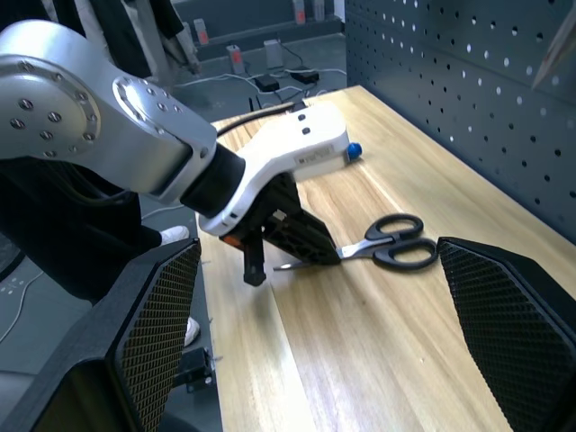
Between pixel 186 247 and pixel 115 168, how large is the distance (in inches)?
5.15

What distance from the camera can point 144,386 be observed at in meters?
0.07

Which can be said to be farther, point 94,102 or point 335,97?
point 335,97

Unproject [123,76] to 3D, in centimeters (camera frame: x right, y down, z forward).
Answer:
(-9.0, -7.9, 19.6)

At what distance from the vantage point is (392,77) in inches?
19.59

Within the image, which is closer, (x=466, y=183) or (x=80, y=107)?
(x=80, y=107)

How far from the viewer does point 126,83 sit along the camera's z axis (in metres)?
0.20

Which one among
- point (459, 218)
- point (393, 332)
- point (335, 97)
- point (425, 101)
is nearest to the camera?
point (393, 332)

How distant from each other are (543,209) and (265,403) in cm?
27.8

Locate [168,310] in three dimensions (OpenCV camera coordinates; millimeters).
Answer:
(-26, 21, 79)

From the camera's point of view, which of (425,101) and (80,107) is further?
(425,101)

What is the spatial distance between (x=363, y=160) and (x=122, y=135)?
0.30 m

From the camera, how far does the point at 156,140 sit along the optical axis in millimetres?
195

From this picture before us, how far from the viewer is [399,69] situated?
1.556ft

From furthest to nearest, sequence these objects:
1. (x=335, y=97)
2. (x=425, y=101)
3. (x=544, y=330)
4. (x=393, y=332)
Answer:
(x=335, y=97)
(x=425, y=101)
(x=393, y=332)
(x=544, y=330)

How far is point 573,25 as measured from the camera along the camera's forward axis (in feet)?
0.69

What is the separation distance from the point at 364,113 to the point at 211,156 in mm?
356

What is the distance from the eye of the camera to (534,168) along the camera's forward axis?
299 millimetres

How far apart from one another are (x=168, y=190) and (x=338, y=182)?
0.22m

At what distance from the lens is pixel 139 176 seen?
0.677 feet

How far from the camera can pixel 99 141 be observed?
18.8 centimetres

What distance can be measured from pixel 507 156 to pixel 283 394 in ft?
0.94

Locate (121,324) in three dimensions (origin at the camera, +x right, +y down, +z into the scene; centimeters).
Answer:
(-2.9, 1.9, 6.2)
